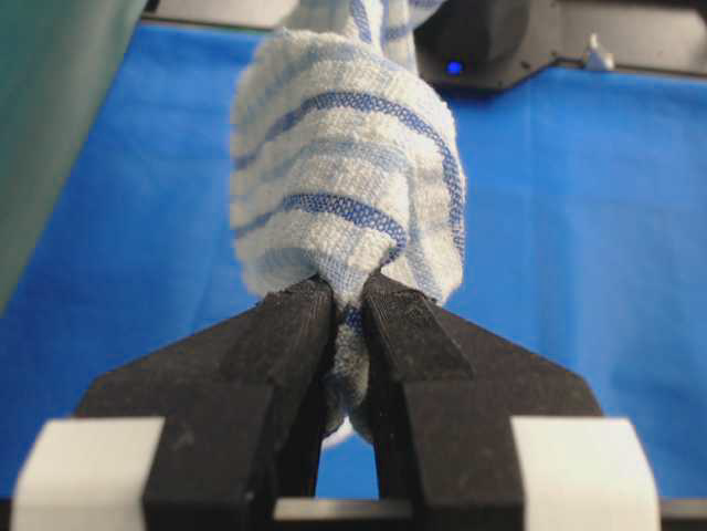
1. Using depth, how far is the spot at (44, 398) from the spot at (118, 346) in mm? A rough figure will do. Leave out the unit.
23
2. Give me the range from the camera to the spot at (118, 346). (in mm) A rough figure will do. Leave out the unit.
115
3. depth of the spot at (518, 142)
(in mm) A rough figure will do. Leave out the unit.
683
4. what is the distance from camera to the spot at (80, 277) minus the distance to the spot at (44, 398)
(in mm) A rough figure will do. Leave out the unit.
484
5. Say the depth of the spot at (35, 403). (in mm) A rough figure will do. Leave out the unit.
91
